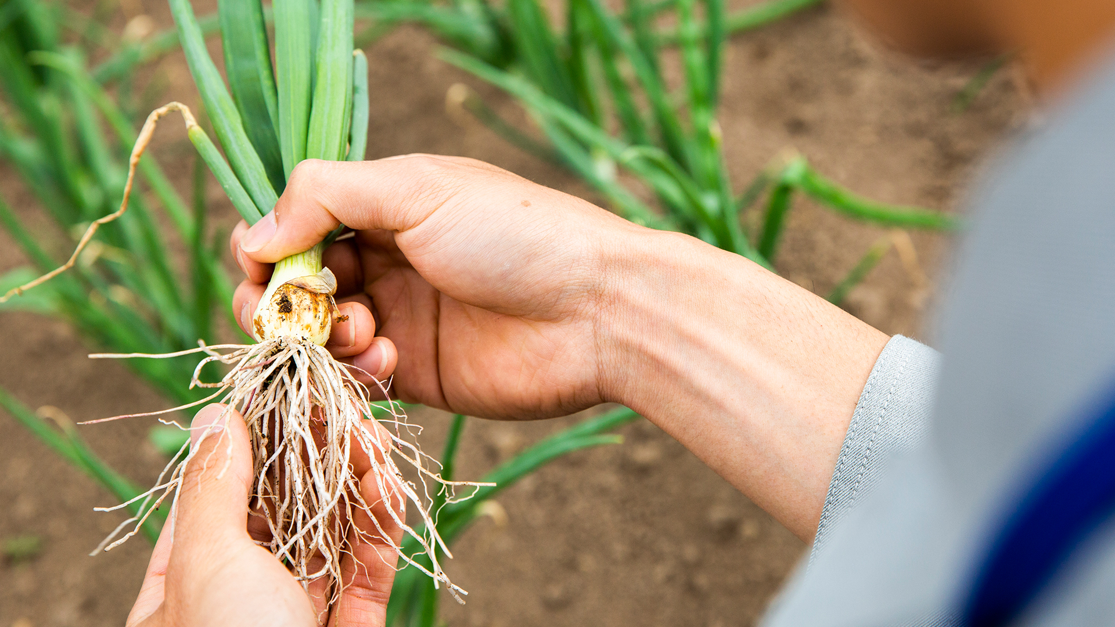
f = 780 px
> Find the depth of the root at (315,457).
about 30.4 centimetres
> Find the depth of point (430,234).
about 31.7 centimetres
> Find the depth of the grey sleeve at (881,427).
about 27.6 centimetres
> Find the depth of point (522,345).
about 35.0 centimetres
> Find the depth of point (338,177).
about 30.7 centimetres
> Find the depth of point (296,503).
about 30.2 centimetres
